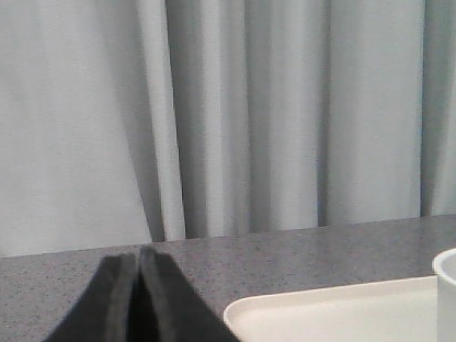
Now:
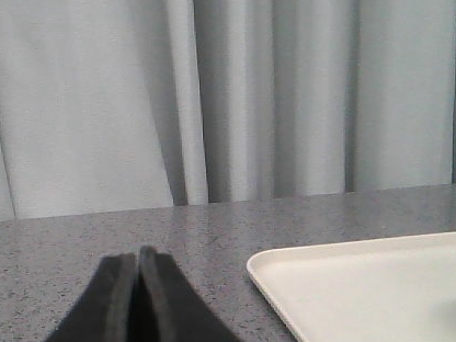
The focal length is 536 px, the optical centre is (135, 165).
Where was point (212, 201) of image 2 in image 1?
[189, 237]
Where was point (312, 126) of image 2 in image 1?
[286, 163]
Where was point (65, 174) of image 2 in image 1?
[43, 213]
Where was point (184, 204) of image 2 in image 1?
[162, 240]
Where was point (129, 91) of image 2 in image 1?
[107, 130]
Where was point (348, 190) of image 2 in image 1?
[321, 224]
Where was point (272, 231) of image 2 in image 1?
[248, 272]
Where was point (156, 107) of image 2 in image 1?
[133, 146]
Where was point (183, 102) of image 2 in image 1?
[160, 141]
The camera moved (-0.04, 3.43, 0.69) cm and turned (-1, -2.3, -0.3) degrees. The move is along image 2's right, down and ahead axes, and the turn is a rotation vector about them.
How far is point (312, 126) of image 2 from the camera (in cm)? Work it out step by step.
Same point in image 1: (286, 163)
Lens distortion: small
With the camera's turn undone = (286, 163) rotated by (1, 2.3, 0.3) degrees = (310, 154)
Parallax in y = 154 − 126 = 28 px
Pixels from centre = 154 − 165 = -11 px
Depth = (focal length × move down − pixels from centre × move ahead) / parallax = (536 × 3.43 − (-11) × 0.69) / 28 = (1838.48 − (-7.59)) / 28 = 1846.07 / 28 = 65.9 cm
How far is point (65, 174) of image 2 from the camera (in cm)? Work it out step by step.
Same point in image 1: (43, 213)
Lens distortion: small
With the camera's turn undone = (43, 213) rotated by (1, 2.3, 0.3) degrees = (65, 203)
Parallax in y = 203 − 174 = 29 px
Pixels from centre = 203 − 165 = 38 px
Depth = (focal length × move down − pixels from centre × move ahead) / parallax = (536 × 3.43 − 38 × 0.69) / 29 = (1838.48 − 26.22) / 29 = 1812.26 / 29 = 62.5 cm
